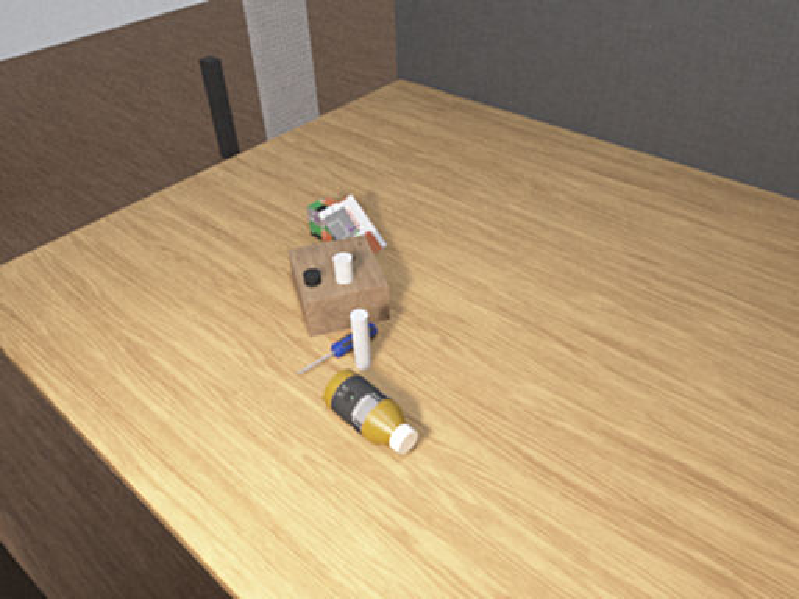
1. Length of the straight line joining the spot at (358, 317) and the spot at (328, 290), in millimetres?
92
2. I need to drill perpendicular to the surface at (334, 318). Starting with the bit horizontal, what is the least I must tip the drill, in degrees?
0
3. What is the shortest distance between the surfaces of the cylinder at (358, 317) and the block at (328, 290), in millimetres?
61
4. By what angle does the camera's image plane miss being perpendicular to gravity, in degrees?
50
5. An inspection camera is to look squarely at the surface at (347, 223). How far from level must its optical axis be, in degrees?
49
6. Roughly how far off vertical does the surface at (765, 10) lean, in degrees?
0
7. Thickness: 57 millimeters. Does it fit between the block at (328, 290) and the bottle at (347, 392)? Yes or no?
Yes.
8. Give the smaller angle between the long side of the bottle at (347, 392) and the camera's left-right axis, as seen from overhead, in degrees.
46
